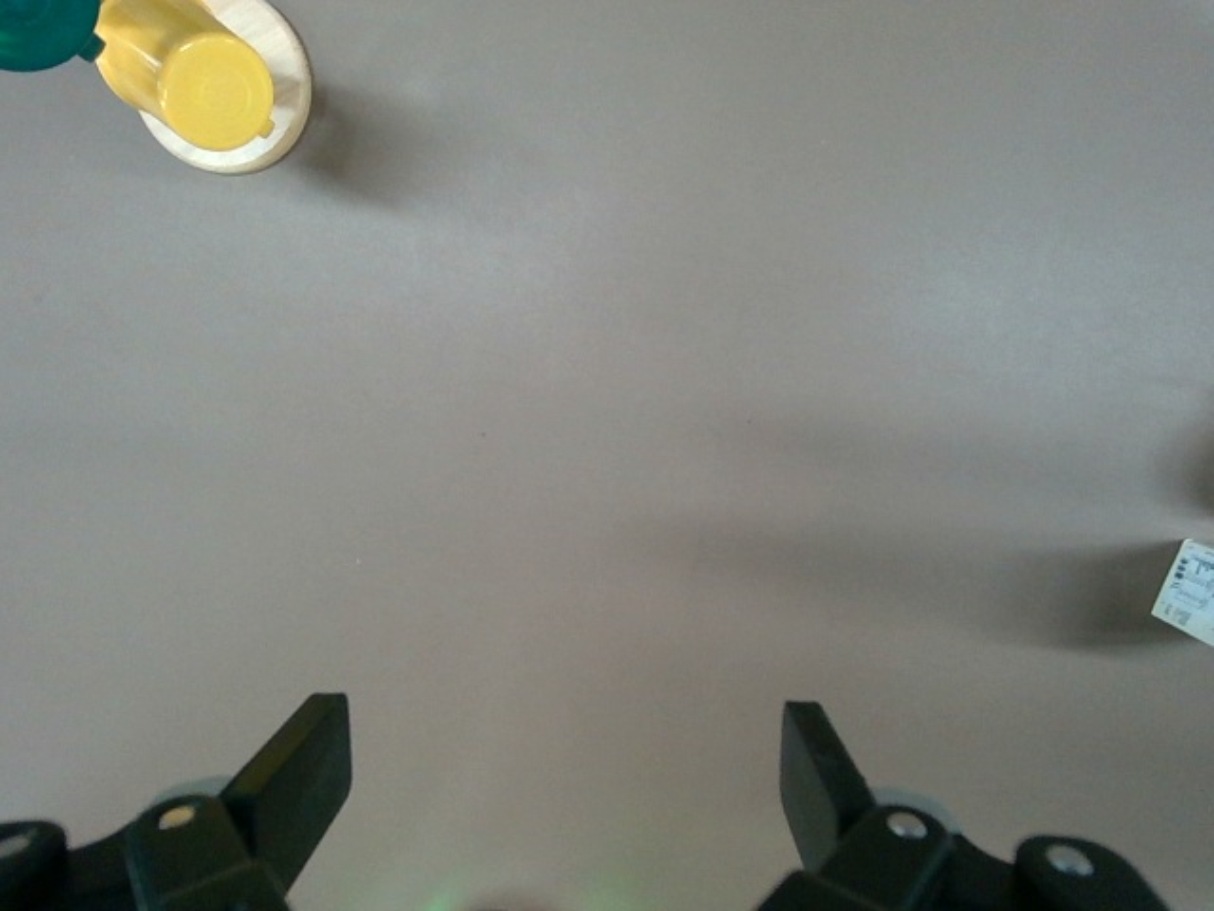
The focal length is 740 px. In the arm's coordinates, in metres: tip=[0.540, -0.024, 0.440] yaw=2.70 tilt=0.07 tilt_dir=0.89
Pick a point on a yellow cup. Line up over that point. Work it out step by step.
Yellow cup: at (171, 61)
Where the gripper would land: (609, 453)
Gap right in the picture ≈ -0.230 m
Gap up in the picture ≈ 0.245 m
Picture right, in the arm's axes = (cos(yaw), sin(yaw)) = (cos(2.70), sin(2.70)) = (-0.904, 0.427)
Picture up, in the arm's axes = (-sin(yaw), cos(yaw)) = (-0.427, -0.904)
Move = gap right · picture right + gap up · picture up = -0.230 · (-0.904, 0.427) + 0.245 · (-0.427, -0.904) = (0.103, -0.320) m
Goal = tip + move = (0.540, -0.024) + (0.103, -0.320) = (0.643, -0.344) m
Distance to move = √(0.103² + (-0.320)²) = 0.336 m
Lined up before the move (within 0.02 m)? 0.336 ≥ 0.02, so no
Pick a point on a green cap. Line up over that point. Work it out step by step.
Green cap: at (44, 33)
Where the gripper would land: (609, 453)
Gap right in the picture ≈ -0.226 m
Gap up in the picture ≈ 0.221 m
Picture right, in the arm's axes = (cos(yaw), sin(yaw)) = (cos(2.70), sin(2.70)) = (-0.904, 0.427)
Picture up, in the arm's axes = (-sin(yaw), cos(yaw)) = (-0.427, -0.904)
Move = gap right · picture right + gap up · picture up = -0.226 · (-0.904, 0.427) + 0.221 · (-0.427, -0.904) = (0.110, -0.296) m
Goal = tip + move = (0.540, -0.024) + (0.110, -0.296) = (0.650, -0.320) m
Distance to move = √(0.110² + (-0.296)²) = 0.316 m
Lined up before the move (within 0.02 m)? 0.316 ≥ 0.02, so no
